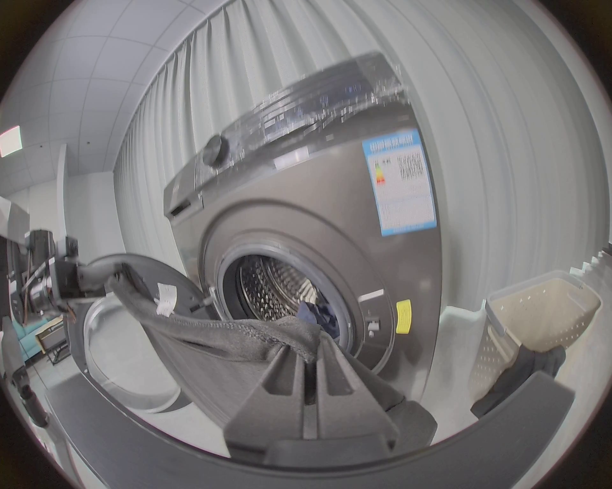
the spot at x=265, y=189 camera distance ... 232 mm.
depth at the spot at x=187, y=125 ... 922 mm.
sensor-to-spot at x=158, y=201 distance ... 1275 mm.
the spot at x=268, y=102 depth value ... 195 mm.
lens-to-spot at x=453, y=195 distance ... 486 mm.
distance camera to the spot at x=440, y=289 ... 171 mm.
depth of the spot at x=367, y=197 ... 181 mm.
